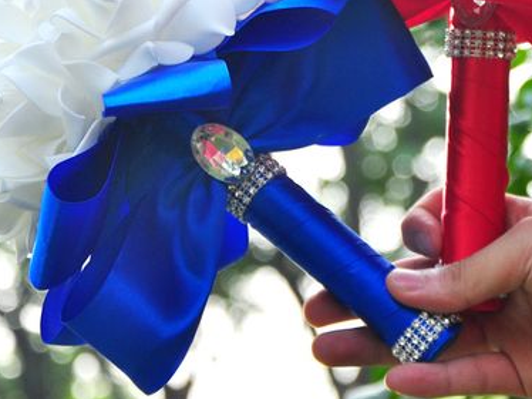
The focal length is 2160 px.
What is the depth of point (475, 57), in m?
1.048
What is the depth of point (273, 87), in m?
1.041
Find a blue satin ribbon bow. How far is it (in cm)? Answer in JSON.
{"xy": [154, 181], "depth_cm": 104.2}
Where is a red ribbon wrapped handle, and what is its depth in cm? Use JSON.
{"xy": [477, 134], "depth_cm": 104.5}
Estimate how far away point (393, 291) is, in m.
1.028
